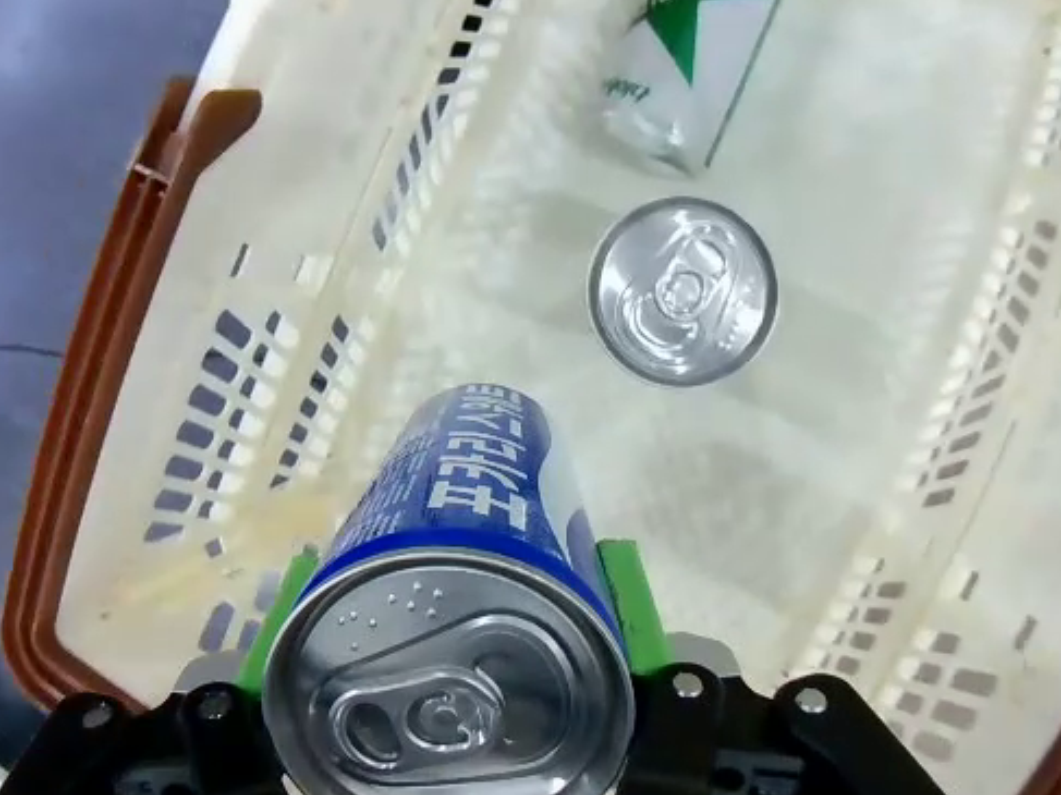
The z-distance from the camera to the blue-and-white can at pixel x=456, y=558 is 3.9 in.
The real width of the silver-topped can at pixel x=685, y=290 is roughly 2.0 in.
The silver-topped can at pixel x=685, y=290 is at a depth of 8.0 in.
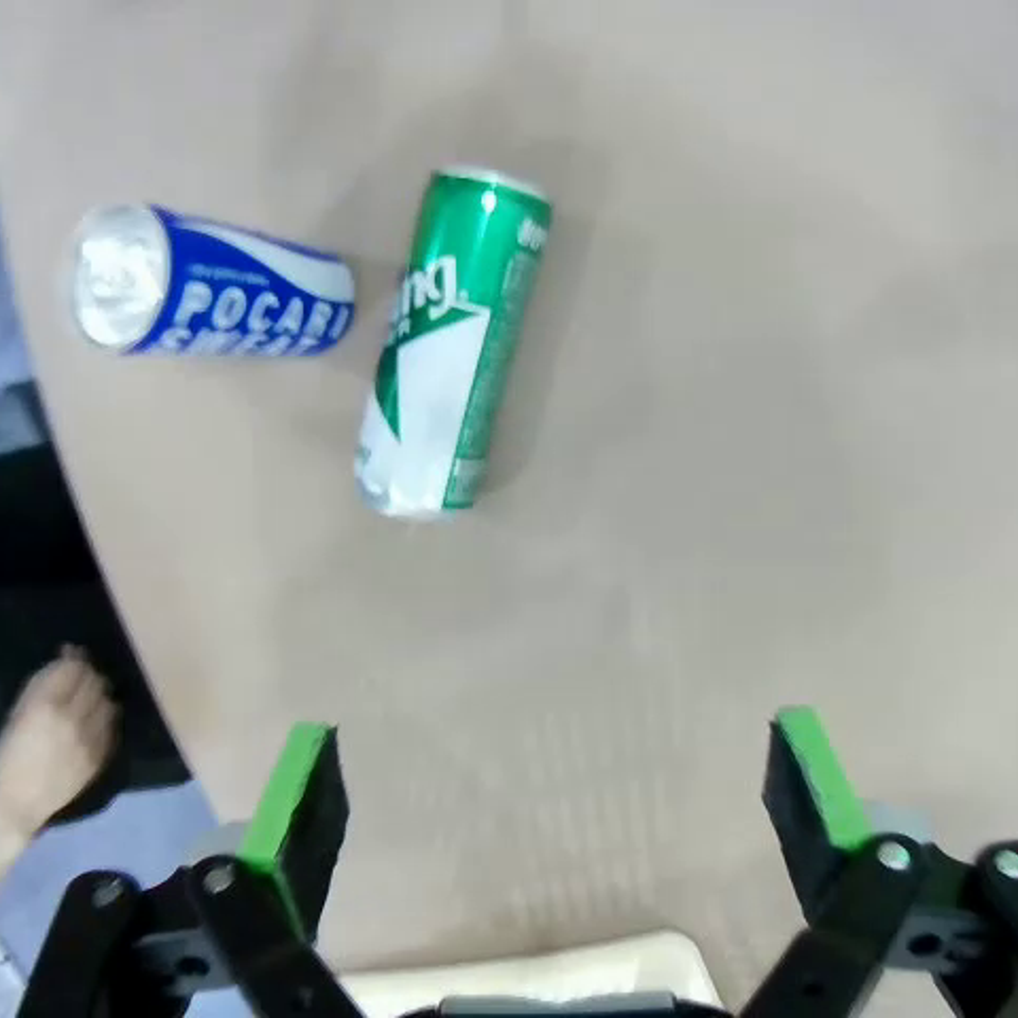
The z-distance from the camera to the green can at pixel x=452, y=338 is 10.9 in.
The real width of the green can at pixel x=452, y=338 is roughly 1.9 in.
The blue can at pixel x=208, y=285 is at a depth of 9.1 in.
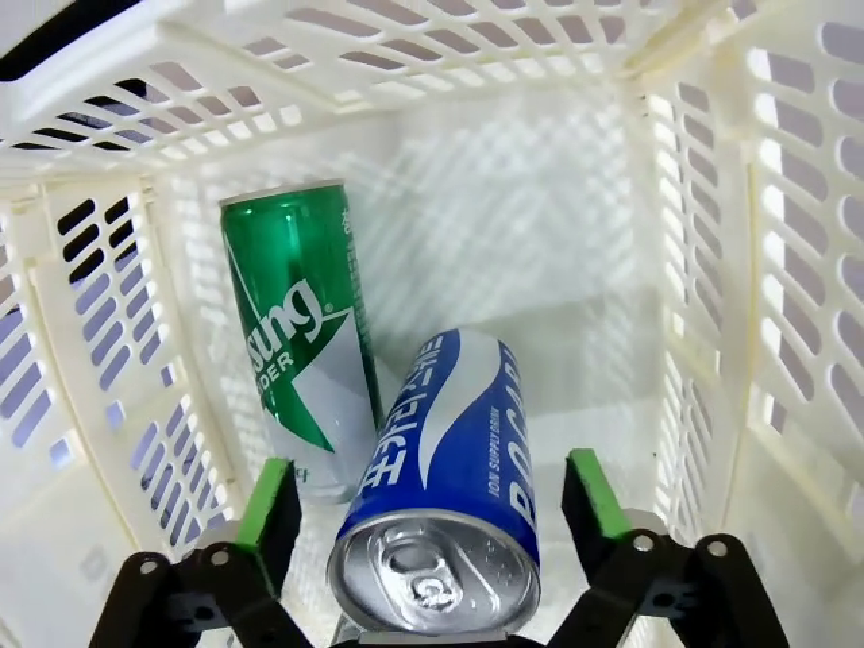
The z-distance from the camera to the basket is 3.5 in.
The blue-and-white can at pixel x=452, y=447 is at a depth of 4.9 in.
